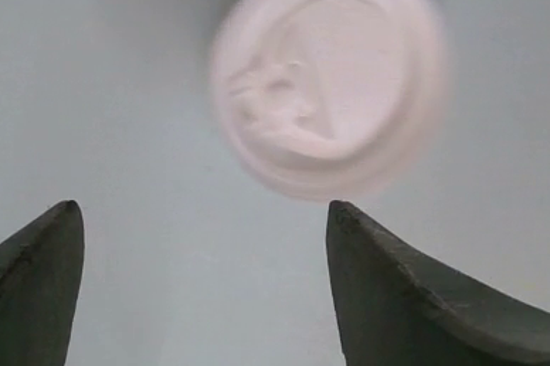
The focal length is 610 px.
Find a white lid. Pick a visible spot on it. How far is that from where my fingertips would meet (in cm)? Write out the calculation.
Where the fingertips would meet: pixel (203, 215), depth ~ 14.9 cm
White lid: pixel (329, 65), depth ~ 24.3 cm
Ahead = object depth - fingertip depth = 24.3 - 14.9 = 9.4 cm
Right of the fingertips ~ 4.9 cm
Down from the fingertips ~ -4.8 cm
Distance = sqrt(ahead**2 + right**2 + down**2) = sqrt(9.4**2 + 4.9**2 + (-4.8)**2) = 11.6 cm
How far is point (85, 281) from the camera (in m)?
0.30
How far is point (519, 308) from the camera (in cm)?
8.5
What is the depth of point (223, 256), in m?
0.30
